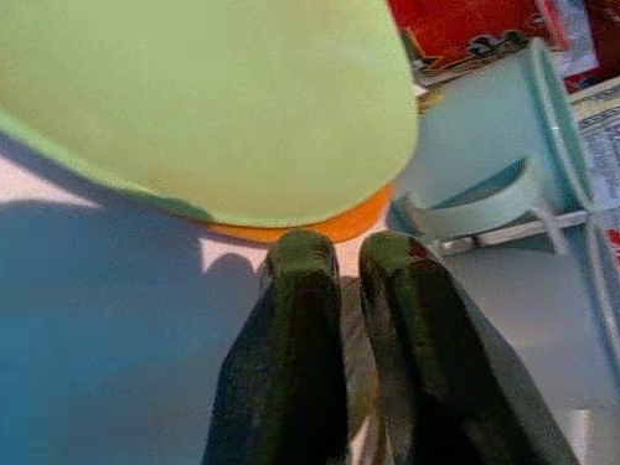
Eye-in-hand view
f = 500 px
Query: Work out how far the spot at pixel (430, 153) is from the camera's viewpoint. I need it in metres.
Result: I'd say 0.219 metres.
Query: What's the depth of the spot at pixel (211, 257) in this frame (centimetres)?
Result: 13.2 centimetres.
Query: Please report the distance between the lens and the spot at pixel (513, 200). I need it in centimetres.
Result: Estimated at 18.9 centimetres.
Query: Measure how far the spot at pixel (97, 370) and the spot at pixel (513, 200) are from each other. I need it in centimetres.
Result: That's roughly 15.3 centimetres.
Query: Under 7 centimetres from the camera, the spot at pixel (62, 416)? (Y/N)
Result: N
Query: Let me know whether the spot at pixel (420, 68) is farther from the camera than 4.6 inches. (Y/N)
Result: Y
